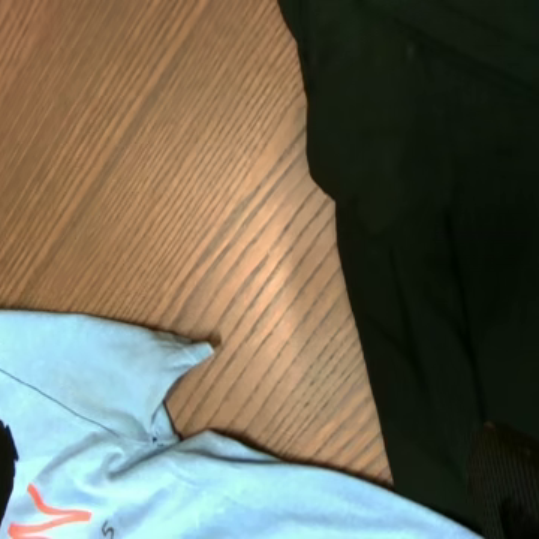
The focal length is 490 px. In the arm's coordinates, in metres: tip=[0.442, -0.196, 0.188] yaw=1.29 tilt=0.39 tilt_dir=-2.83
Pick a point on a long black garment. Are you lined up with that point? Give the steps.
Long black garment: at (475, 95)
Going straight down, the gripper lands at: (316, 293)
Error right in the image ≈ 0.079 m
Error up in the image ≈ 0.107 m
Image right, in the arm's axes = (cos(yaw), sin(yaw)) = (cos(1.29), sin(1.29)) = (0.277, 0.961)
Image up, in the arm's axes = (-sin(yaw), cos(yaw)) = (-0.961, 0.277)
Move = error right · image right + error up · image up = 0.079 · (0.277, 0.961) + 0.107 · (-0.961, 0.277) = (-0.081, 0.106) m
New position = tip + move = (0.442, -0.196) + (-0.081, 0.106) = (0.361, -0.090) m
Distance to move = √((-0.081)² + 0.106²) = 0.133 m
Lined up (within 0.02 m)? 0.133 ≥ 0.02, so no
